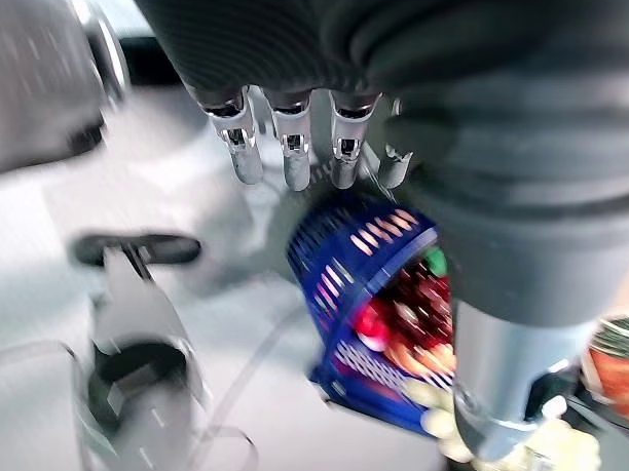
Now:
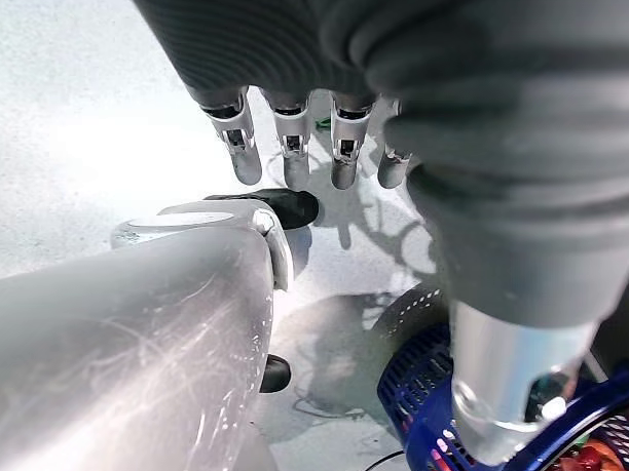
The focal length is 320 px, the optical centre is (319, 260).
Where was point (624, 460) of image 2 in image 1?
hidden
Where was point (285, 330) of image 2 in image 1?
[189, 209]
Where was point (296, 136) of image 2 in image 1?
on the gripper
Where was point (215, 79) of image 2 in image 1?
on the gripper
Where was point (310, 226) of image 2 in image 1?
hidden
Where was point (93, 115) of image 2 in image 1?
out of view
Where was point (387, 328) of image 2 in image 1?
[295, 200]
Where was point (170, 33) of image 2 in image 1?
on the gripper
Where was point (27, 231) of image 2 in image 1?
out of view
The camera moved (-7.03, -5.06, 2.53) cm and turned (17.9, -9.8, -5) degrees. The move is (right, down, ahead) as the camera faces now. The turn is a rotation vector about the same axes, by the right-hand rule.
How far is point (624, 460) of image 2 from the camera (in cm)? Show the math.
Match in image 1: hidden, so can't triangulate
Estimated depth ~ 47.4 cm
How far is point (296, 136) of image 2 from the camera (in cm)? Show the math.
Match in image 1: it moves with the camera, so can't triangulate
Estimated depth ~ 16.5 cm
